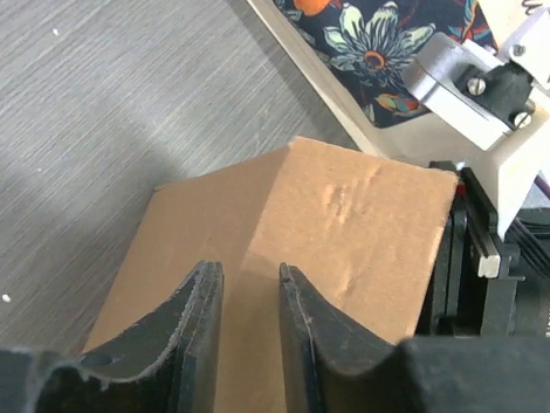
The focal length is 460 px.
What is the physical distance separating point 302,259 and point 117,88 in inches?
8.66

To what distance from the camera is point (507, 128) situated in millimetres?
165

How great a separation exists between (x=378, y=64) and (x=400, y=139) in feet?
0.28

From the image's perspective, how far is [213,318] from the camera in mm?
117

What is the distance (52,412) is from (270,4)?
38.1cm

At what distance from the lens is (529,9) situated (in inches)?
11.47

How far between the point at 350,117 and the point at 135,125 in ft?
0.63

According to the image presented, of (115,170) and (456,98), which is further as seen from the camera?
(115,170)

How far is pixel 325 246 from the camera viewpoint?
6.39 inches

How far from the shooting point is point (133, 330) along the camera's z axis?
0.09m

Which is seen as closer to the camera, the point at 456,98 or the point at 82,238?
the point at 456,98

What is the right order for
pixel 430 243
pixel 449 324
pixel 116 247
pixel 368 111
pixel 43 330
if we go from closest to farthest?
pixel 430 243
pixel 449 324
pixel 43 330
pixel 116 247
pixel 368 111

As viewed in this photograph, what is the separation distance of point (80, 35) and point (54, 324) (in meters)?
0.19

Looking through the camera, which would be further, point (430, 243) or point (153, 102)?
point (153, 102)

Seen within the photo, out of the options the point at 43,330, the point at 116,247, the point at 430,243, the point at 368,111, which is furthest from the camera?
the point at 368,111

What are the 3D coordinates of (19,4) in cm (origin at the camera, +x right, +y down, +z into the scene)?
(-16.1, -12.8, 28.5)

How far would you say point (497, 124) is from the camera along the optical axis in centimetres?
16.5

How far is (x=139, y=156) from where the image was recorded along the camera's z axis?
32.3cm

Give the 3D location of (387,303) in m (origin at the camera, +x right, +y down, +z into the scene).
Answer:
(0.038, 0.033, 0.156)

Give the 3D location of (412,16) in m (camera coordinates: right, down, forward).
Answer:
(0.095, -0.131, 0.322)

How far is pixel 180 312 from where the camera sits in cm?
9.7

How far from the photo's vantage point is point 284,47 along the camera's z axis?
39.4 cm

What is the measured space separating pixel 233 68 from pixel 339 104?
102 mm
